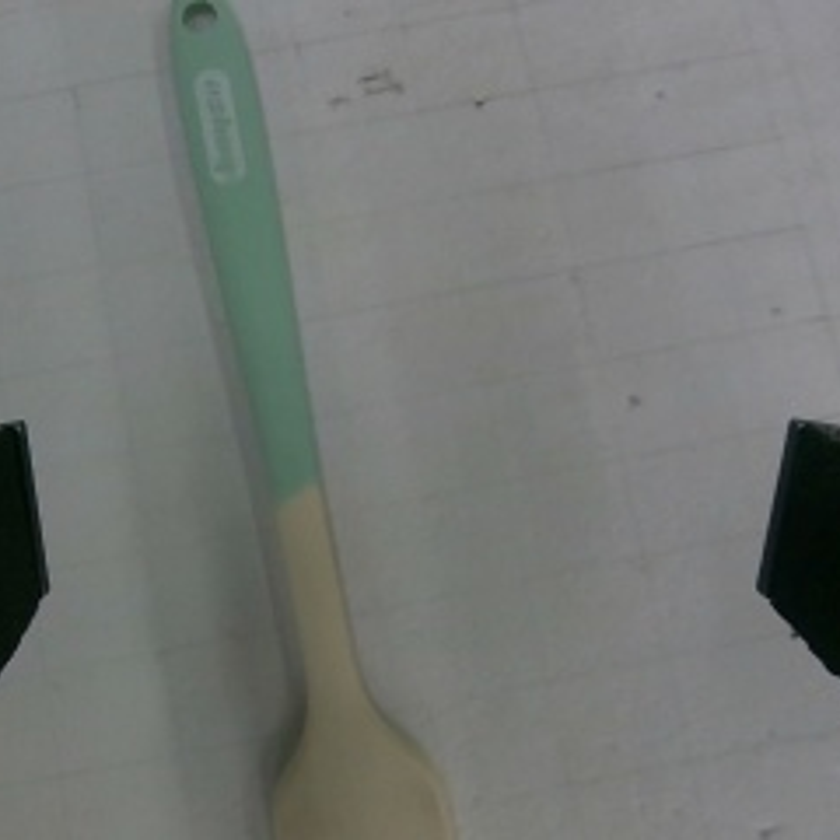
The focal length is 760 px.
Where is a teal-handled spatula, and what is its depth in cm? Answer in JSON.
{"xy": [362, 792], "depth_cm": 14.4}
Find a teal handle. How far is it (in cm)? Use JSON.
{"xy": [218, 96], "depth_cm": 15.9}
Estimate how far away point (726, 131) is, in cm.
15.8
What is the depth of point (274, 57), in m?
0.160
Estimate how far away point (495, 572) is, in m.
0.149
